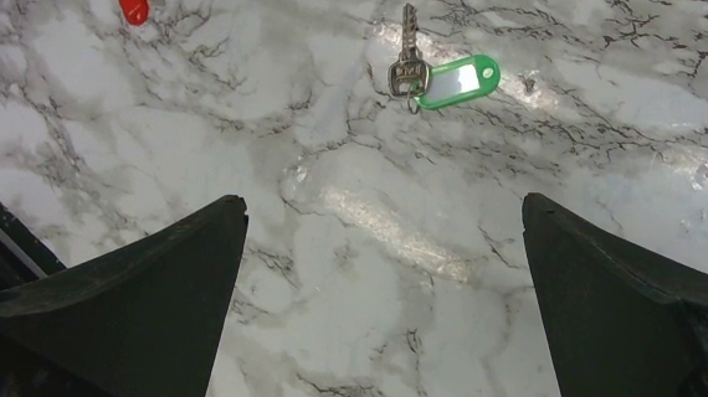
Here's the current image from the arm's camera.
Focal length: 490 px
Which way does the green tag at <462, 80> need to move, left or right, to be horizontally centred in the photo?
Left
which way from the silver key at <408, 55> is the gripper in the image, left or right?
Left
